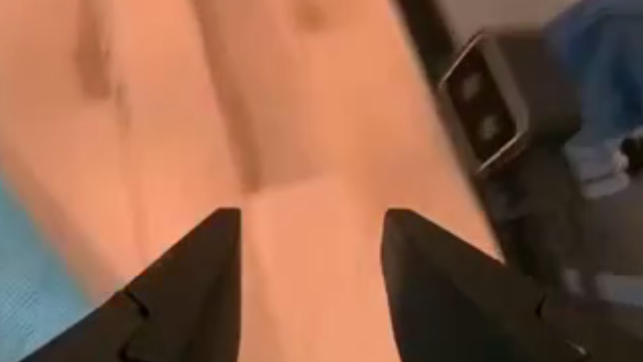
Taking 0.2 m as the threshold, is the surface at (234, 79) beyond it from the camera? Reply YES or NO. YES.
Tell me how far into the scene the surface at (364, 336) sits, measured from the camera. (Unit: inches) 10.0 in.
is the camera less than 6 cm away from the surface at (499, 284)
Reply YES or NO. NO.
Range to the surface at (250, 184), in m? 0.270 m.
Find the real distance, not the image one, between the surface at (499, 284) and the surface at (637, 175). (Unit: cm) 128.0 cm.
